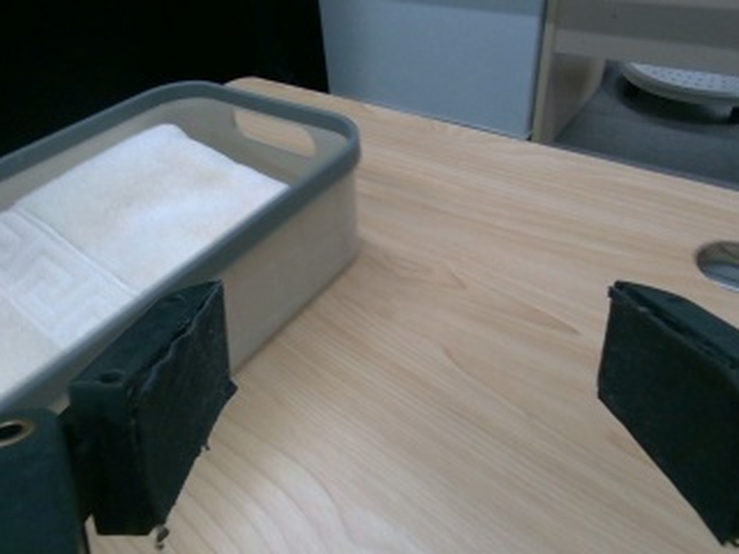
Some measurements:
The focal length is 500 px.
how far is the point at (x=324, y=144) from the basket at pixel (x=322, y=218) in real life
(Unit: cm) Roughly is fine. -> approx. 6 cm
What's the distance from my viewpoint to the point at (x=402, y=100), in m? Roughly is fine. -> approx. 1.54 m
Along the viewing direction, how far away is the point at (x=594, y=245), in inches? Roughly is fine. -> approx. 13 in
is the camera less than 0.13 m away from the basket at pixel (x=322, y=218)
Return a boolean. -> false
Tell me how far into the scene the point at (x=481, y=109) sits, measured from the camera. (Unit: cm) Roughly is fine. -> approx. 145 cm
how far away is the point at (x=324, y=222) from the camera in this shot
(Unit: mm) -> approx. 288 mm
